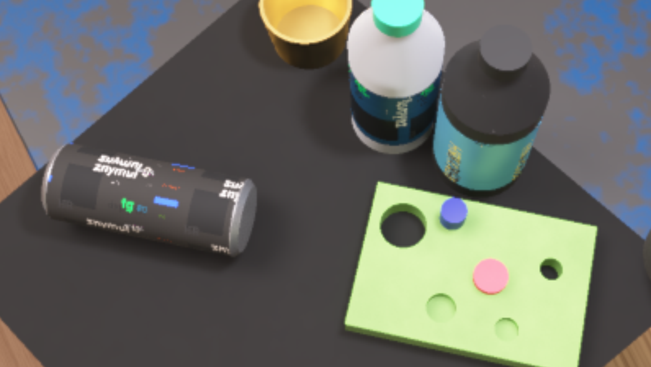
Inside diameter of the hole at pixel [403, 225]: 3.2 cm
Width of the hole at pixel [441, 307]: 2.0 cm
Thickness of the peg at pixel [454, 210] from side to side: 1.8 cm
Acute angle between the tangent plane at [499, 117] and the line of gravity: 33 degrees
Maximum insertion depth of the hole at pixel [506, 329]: 0.6 cm
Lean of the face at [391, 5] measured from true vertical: 90 degrees
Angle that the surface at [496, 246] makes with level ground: 0 degrees
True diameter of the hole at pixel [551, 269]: 1.5 cm
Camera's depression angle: 69 degrees
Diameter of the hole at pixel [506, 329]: 1.6 cm
